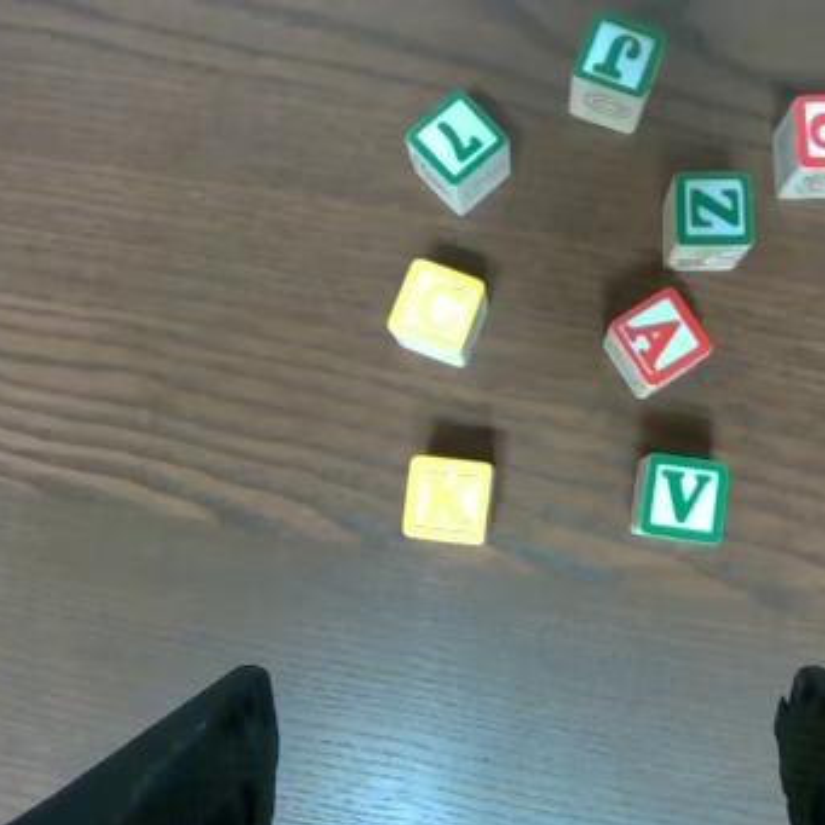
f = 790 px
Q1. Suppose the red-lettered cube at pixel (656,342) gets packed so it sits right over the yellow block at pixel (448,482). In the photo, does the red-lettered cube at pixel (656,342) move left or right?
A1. left

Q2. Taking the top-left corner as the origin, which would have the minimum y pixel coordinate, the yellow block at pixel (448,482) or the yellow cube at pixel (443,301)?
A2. the yellow cube

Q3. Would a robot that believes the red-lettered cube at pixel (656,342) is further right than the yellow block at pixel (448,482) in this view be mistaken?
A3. no

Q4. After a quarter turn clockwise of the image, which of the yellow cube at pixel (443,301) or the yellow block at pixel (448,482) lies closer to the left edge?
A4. the yellow block

